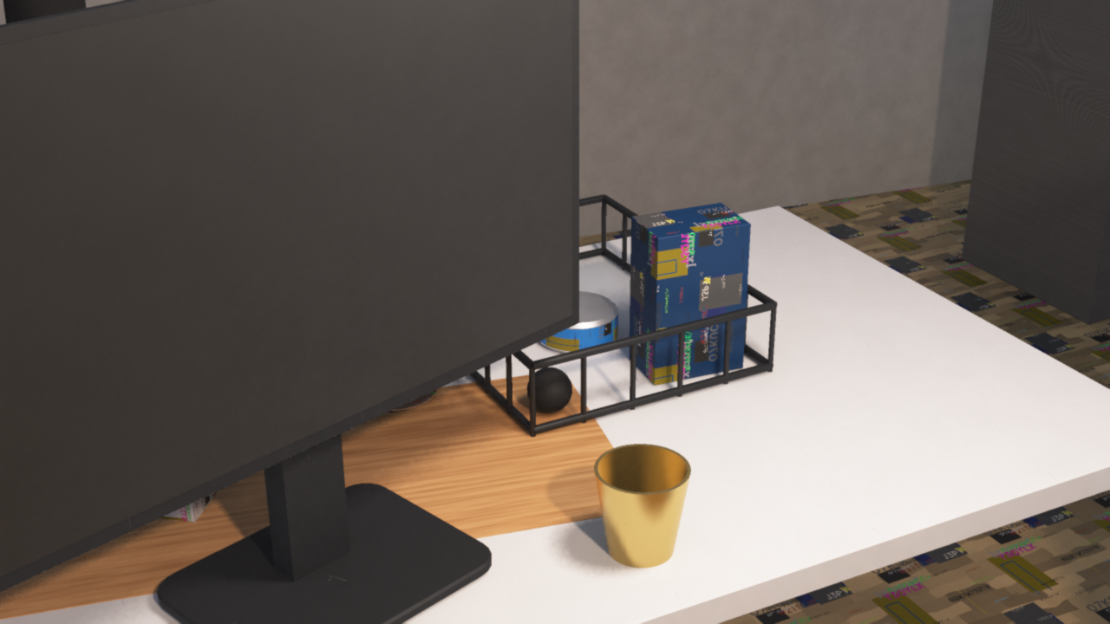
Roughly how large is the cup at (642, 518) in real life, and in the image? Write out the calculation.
True span ≈ 9.9 cm
Endpoints: (642, 444), (642, 568)
Span in pixels = 568 - 444 = 124 px
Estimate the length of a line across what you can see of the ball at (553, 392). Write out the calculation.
True span ≈ 4.1 cm
Endpoints: (553, 367), (553, 412)
Span in pixels = 412 - 367 = 45 px
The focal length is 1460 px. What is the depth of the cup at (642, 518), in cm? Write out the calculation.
Depth = focal length × true span / span in pixels = 1460 × 9.9 / 124 = 116.6 cm
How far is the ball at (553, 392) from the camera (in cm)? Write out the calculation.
Depth = focal length × true span / span in pixels = 1460 × 4.1 / 45 = 133.0 cm
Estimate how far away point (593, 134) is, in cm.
388.9
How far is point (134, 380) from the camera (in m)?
0.947
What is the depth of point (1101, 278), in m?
3.438
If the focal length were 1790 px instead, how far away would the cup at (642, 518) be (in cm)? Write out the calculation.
Depth = focal length × true span / span in pixels = 1790 × 9.9 / 124 = 142.9 cm
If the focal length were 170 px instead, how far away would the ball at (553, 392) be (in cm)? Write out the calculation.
Depth = focal length × true span / span in pixels = 170 × 4.1 / 45 = 15.5 cm
